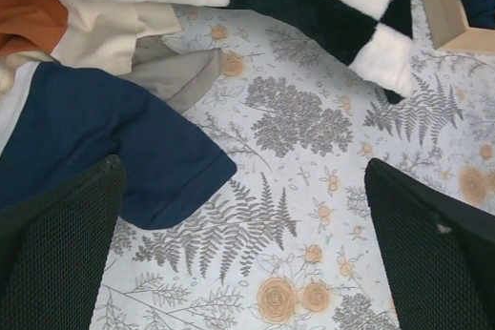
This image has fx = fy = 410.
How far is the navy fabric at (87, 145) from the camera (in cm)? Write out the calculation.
True span ~ 17.7 cm
Opposite edges: (10, 139), (226, 156)
Apparent span = sqrt((226 - 10)**2 + (156 - 139)**2) = 217 px
Distance from the camera = focal length * true span / apparent span = 410 * 17.7 / 217 = 33.4 cm
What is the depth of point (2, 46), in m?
0.34
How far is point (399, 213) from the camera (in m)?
0.12
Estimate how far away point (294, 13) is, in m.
0.39
